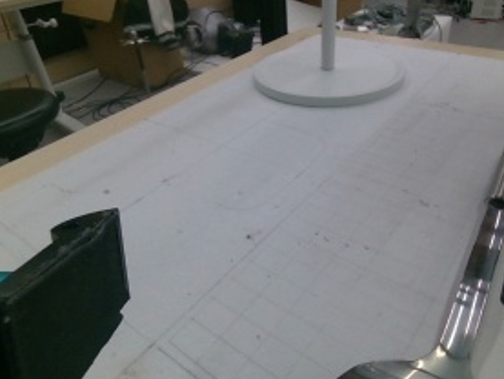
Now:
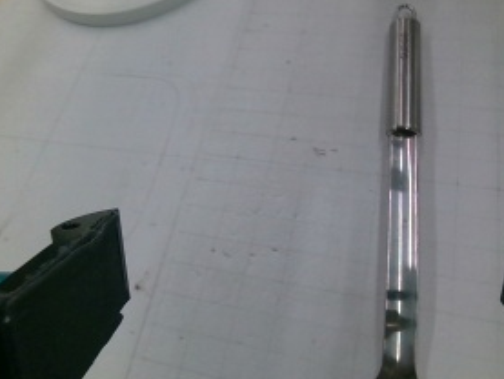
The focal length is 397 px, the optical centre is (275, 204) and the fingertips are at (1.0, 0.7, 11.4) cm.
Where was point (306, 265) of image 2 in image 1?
[390, 264]
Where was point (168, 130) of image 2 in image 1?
[310, 162]
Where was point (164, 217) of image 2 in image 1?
[287, 205]
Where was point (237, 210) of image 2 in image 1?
[345, 217]
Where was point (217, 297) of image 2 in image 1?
[308, 261]
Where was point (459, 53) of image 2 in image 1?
out of view
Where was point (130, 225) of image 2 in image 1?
[258, 202]
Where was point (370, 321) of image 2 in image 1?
[436, 317]
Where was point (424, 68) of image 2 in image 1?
out of view
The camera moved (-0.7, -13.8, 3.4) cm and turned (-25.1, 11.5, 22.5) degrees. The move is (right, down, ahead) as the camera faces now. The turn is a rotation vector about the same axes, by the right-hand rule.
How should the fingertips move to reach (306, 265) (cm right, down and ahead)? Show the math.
Match in image 1: (390, 264)
Lens distortion: small
With the camera's turn undone = (390, 264) rotated by (25.1, -11.5, -22.5) degrees = (291, 57)
Shift in y = 57 - 265 = -208 px
Pixels from centre = 57 - 204 = -147 px
Depth = (focal length × move down - pixels from centre × move ahead) / shift = (397 × (-13.8) - (-147) × 3.4) / (-208) = (-5478.6 - (-499.8)) / (-208) = -4978.8 / (-208) = 23.9 cm
Right of the camera = (x - centre x) × depth / focal length = (306 - 275) × 23.9 / 397 = 1.9 cm
Down from the camera = (y - centre y) × depth / focal length = (265 - 204) × 23.9 / 397 = 3.7 cm
From the fingertips = (right, down, depth) - fingertips = (1.9, 3.7, 23.9) - (1.0, 0.7, 11.4) = (0.9, 3.0, 12.5) cm
Between the fingers? no
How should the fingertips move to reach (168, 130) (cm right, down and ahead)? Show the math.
Match in image 1: (310, 162)
Lens distortion: small
With the camera's turn undone = (310, 162) rotated by (25.1, -11.5, -22.5) degrees = (169, -28)
Shift in y = -28 - 130 = -158 px
Pixels from centre = -28 - 204 = -232 px
Depth = (focal length × move down - pixels from centre × move ahead) / shift = (397 × (-13.8) - (-232) × 3.4) / (-158) = (-5478.6 - (-788.8)) / (-158) = -4689.8 / (-158) = 29.7 cm
Right of the camera = (x - centre x) × depth / focal length = (168 - 275) × 29.7 / 397 = -8.0 cm
Down from the camera = (y - centre y) × depth / focal length = (130 - 204) × 29.7 / 397 = -5.5 cm
From the fingertips = (right, down, depth) - fingertips = (-8.0, -5.5, 29.7) - (1.0, 0.7, 11.4) = (-9.0, -6.2, 18.3) cm
Between the fingers? no
